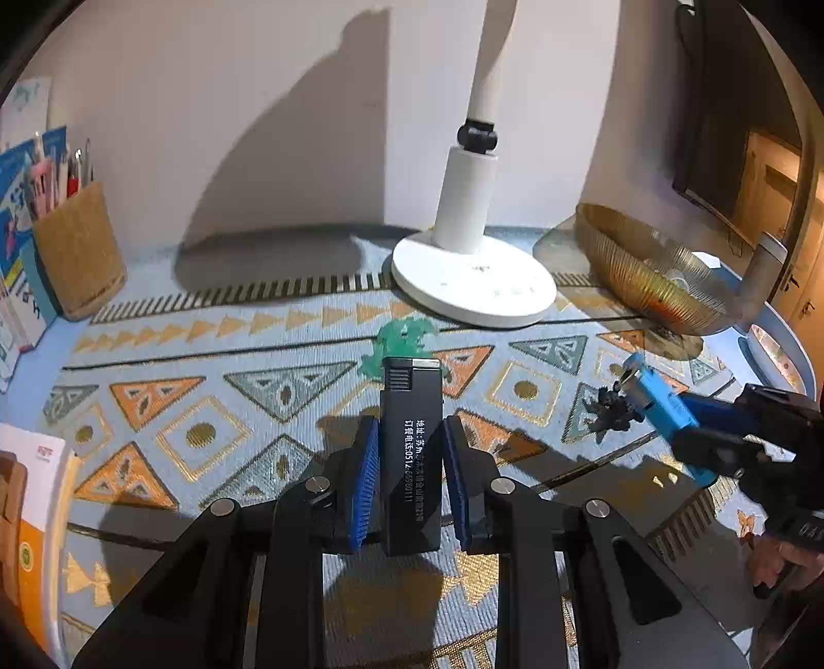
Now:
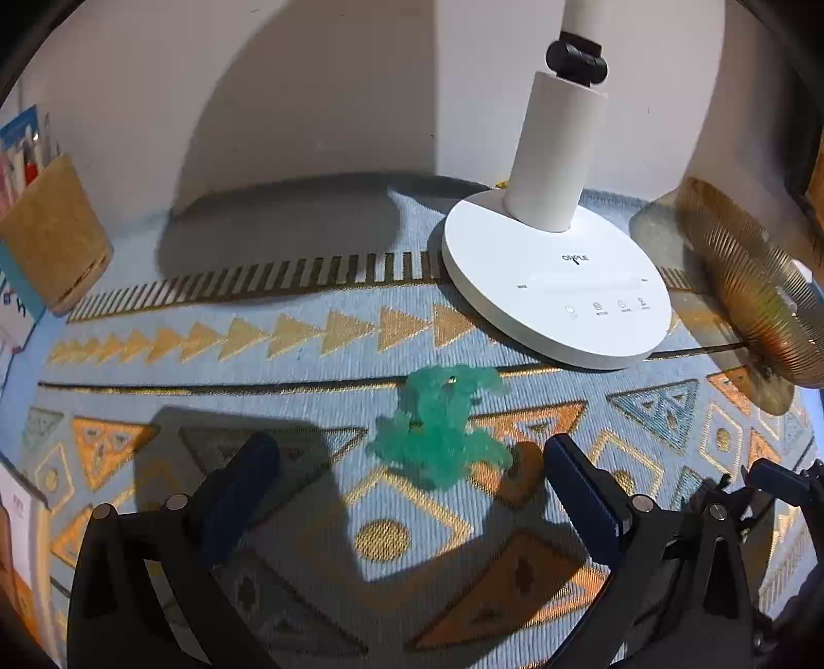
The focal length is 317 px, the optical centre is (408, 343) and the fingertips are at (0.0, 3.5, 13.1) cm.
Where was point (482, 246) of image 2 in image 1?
[417, 264]
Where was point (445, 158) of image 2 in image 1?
[390, 211]
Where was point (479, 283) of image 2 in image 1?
[416, 283]
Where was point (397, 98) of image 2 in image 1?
[358, 169]
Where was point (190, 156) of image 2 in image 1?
[202, 203]
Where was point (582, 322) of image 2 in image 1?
[484, 300]
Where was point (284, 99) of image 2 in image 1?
[278, 167]
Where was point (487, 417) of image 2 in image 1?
[429, 353]
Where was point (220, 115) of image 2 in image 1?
[230, 174]
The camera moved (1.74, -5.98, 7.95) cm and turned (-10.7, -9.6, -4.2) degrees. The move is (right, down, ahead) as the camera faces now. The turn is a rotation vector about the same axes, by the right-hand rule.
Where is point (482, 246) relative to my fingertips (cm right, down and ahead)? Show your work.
Match in image 1: (417, 264)
Lens distortion: small
With the camera's turn undone = (417, 264) rotated by (10.7, 9.6, 4.2) degrees = (482, 198)
Disparity in y = 198 - 246 = -48 px
Pixels from centre = 198 - 343 = -145 px
Depth = (focal length * move down - pixels from centre * move ahead) / disparity = (317 * (-5.98) - (-145) * 7.95) / (-48) = (-1895.66 - (-1152.75)) / (-48) = -742.91 / (-48) = 15.5 cm
Right of the camera ~ 3.8 cm
Down from the camera ~ -5.0 cm
From the fingertips = (right, down, depth) - fingertips = (3.8, -5.0, 15.5) - (0.0, 3.5, 13.1) = (3.8, -8.5, 2.4) cm
Between the fingers? no
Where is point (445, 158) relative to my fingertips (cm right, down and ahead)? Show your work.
Match in image 1: (390, 211)
Lens distortion: too large to triangulate
Estimated depth ~ 21.7 cm
Right of the camera ~ 2.9 cm
Down from the camera ~ -14.5 cm
From the fingertips = (right, down, depth) - fingertips = (2.9, -14.5, 21.7) - (0.0, 3.5, 13.1) = (2.9, -18.0, 8.6) cm
Between the fingers? no
